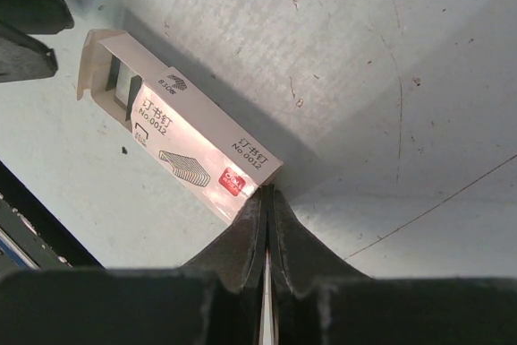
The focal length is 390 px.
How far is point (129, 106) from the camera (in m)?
0.15
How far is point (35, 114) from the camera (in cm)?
20.4
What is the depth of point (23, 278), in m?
0.03
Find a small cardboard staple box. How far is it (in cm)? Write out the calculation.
Location: (188, 133)
Opposite edges: (83, 47), (255, 191)
Size in the image = sqrt((255 - 83)**2 + (191 - 47)**2) = 224 px
Actual size ~ 8.1 cm
Depth = focal length * actual size / size in the image = 390 * 8.1 / 224 = 14.1 cm
